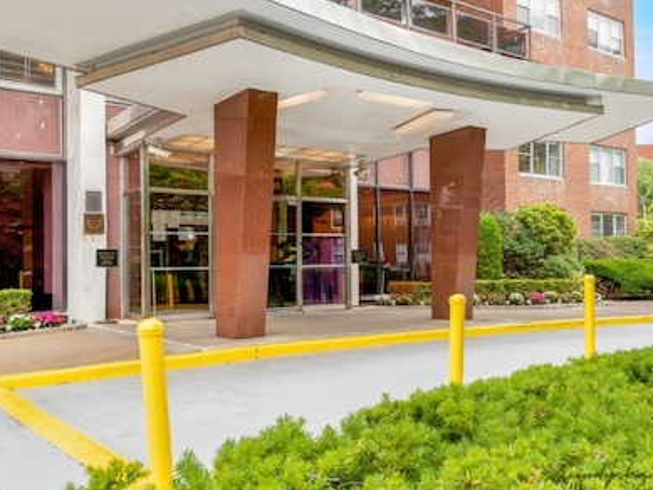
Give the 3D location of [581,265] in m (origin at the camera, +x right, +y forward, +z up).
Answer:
(9.10, 24.27, -0.74)

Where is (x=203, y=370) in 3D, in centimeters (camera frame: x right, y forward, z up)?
(-173, 948, -176)

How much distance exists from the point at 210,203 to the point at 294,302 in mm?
3638

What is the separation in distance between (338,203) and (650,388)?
605 inches

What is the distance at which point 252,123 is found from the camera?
11546mm

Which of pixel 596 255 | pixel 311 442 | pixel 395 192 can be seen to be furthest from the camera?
pixel 596 255

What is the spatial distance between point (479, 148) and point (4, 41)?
32.6 ft

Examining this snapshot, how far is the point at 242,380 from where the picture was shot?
8.71 meters

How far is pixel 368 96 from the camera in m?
12.5

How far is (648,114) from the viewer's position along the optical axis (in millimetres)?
15345

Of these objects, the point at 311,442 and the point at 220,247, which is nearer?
the point at 311,442

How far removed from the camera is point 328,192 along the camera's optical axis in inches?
758

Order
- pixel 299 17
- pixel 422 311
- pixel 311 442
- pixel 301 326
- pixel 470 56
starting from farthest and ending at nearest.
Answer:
pixel 422 311 → pixel 301 326 → pixel 470 56 → pixel 299 17 → pixel 311 442

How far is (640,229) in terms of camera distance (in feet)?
108

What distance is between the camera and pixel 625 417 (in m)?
3.35

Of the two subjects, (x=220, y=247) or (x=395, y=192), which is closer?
(x=220, y=247)

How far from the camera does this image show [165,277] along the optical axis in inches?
636

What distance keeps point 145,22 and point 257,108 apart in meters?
2.65

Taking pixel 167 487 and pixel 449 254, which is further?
pixel 449 254

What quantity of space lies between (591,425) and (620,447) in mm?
373

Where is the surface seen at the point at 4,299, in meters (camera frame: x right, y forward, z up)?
(-6.35, 13.20, -1.07)

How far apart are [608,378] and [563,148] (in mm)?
25654

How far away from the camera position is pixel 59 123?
15.7 metres
